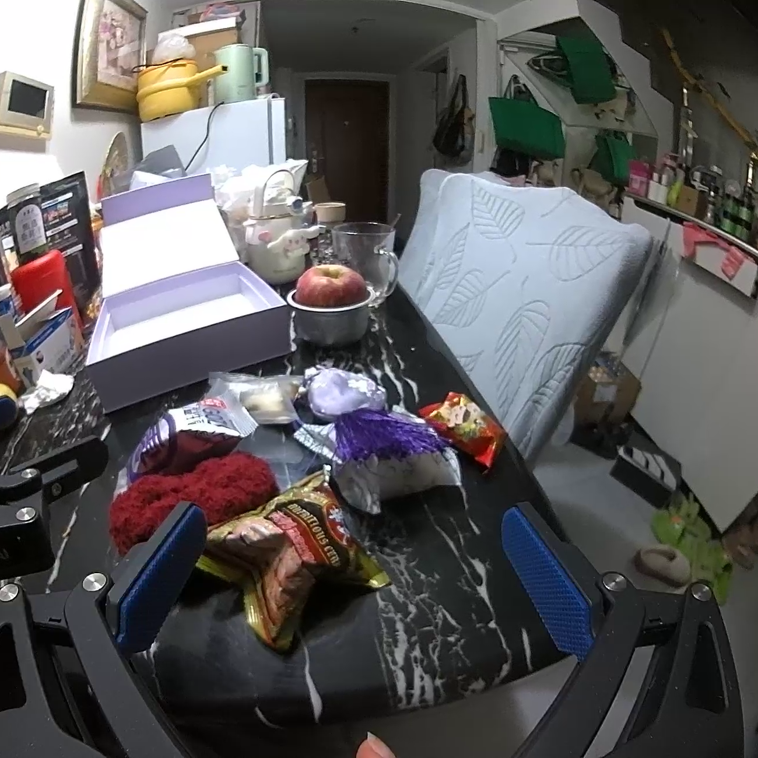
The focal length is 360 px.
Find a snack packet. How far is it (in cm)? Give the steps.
Pixel: (457, 419)
Endpoints: (438, 403), (497, 452)
Size in the image = sqrt((497 - 438)^2 + (452 - 403)^2) = 77 px
Actual size: about 5.8 cm
Distance from the camera = focal length * actual size / size in the image = 360 * 5.8 / 77 = 27.1 cm
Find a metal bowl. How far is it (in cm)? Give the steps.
Pixel: (327, 327)
Endpoints: (294, 319), (368, 316)
Size in the image = sqrt((368 - 294)^2 + (319 - 316)^2) = 74 px
Actual size: about 8.0 cm
Distance from the camera = focal length * actual size / size in the image = 360 * 8.0 / 74 = 38.9 cm
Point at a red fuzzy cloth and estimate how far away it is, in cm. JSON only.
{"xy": [231, 485], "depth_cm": 19.0}
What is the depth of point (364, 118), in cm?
299.6
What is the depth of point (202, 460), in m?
0.228
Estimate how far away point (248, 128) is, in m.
0.906
